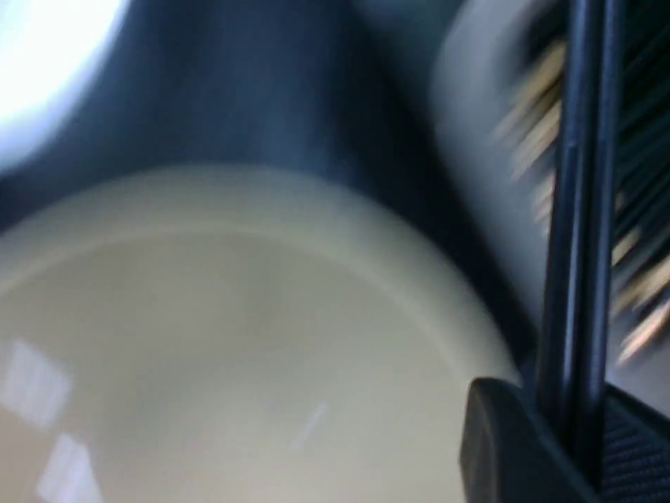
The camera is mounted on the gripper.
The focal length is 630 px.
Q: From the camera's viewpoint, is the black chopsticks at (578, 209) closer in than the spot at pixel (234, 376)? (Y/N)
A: Y
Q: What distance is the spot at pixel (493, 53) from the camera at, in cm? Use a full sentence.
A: The camera is separated from the spot at pixel (493, 53) by 27 centimeters.
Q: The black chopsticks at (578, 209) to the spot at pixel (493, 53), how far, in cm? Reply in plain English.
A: Straight-line distance, the black chopsticks at (578, 209) to the spot at pixel (493, 53): 18 centimeters.
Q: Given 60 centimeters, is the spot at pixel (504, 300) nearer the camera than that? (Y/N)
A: Y
